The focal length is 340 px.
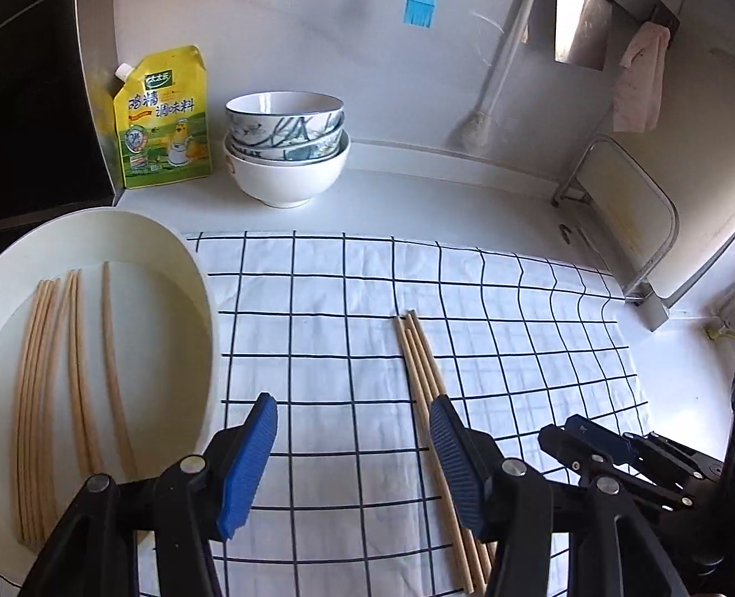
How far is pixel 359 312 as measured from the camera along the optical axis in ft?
0.963

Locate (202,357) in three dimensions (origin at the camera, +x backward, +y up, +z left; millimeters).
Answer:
(-217, -41, 117)

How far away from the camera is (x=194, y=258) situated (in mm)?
197

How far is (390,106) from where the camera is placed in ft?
1.248

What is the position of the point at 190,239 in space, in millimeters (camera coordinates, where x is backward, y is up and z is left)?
(-292, 59, 171)

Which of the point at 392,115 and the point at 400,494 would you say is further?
the point at 392,115

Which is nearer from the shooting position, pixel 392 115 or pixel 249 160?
pixel 249 160

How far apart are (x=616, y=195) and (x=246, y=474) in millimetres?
534

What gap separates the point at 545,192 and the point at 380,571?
0.564 m

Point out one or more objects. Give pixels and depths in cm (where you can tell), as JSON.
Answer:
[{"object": "blue silicone brush", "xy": [421, 1]}, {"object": "yellow seasoning pouch", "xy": [165, 117], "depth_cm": 31.2}]

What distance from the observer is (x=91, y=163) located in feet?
0.902

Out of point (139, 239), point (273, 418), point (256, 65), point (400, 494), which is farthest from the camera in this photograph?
point (256, 65)

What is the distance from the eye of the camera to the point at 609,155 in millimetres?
376

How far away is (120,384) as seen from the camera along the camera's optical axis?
189mm

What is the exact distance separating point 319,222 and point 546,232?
332 millimetres

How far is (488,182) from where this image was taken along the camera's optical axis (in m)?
0.474

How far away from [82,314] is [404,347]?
0.919 ft

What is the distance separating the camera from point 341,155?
31.2cm
